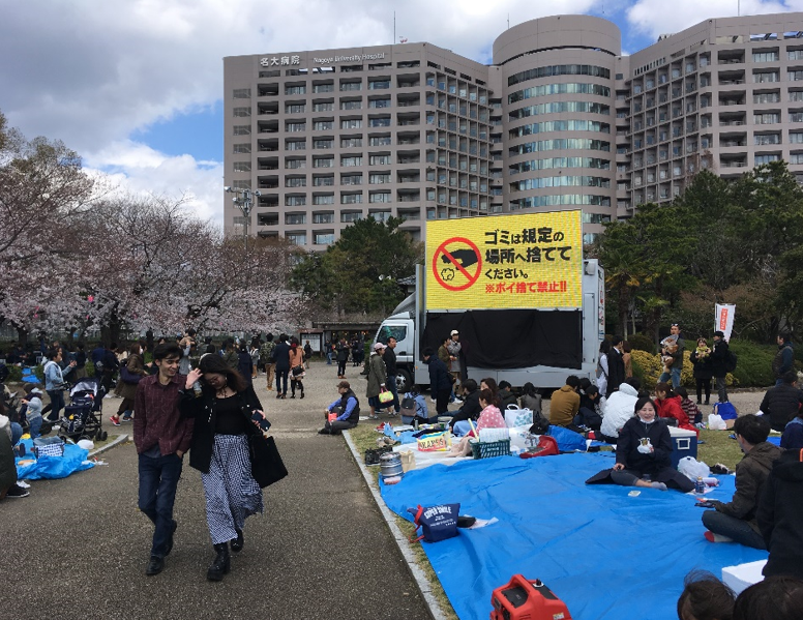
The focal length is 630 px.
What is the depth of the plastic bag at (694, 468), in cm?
710.5
